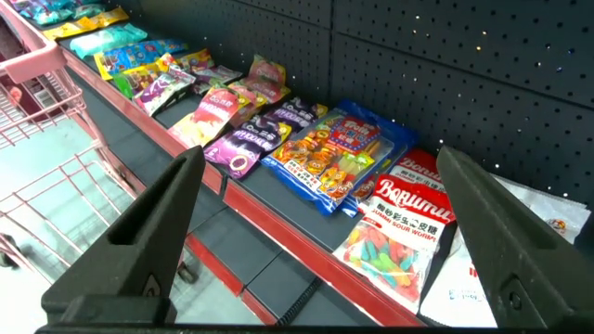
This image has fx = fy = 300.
| farther target (the spot at pixel [271, 118], the spot at pixel [574, 16]) | spot at pixel [271, 118] |
| farther target (the spot at pixel [418, 200], the spot at pixel [265, 110]) | spot at pixel [265, 110] |
| farther target (the spot at pixel [409, 213], the spot at pixel [292, 60]) | spot at pixel [292, 60] |
| camera-to-spot at pixel [229, 81] distance (m) | 0.784 |
| true distance the spot at pixel [271, 118] to the spot at pixel [409, 213] (m) | 0.345 |
| the spot at pixel [229, 81] to the spot at pixel [418, 200] straight line (m) | 0.558 |
